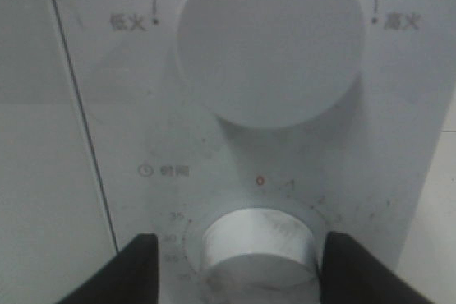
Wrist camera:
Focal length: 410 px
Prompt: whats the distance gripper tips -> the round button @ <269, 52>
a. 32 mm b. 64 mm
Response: b.

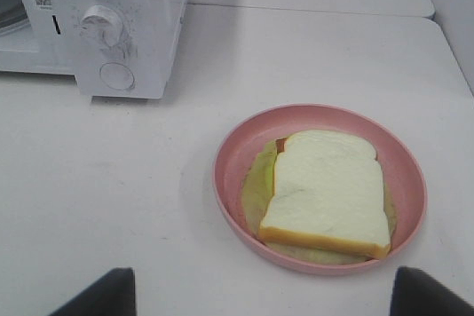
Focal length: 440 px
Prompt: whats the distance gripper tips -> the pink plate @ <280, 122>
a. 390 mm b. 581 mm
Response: a.

